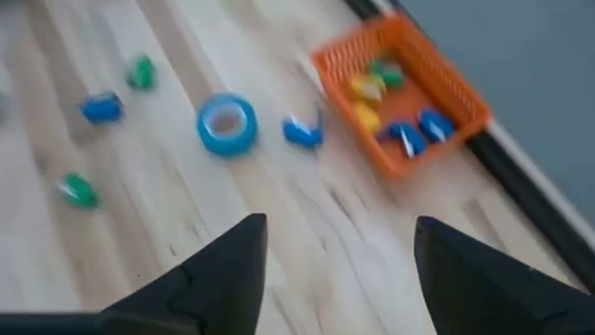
<question>Would turning the camera right swing it toward or away from the orange bin at pixel (388, 38)?</question>
<answer>Toward.</answer>
<question>From which side should air be blown at the orange bin at pixel (388, 38) to move it toward the photo's middle, left or right?</question>
<answer>Right.</answer>
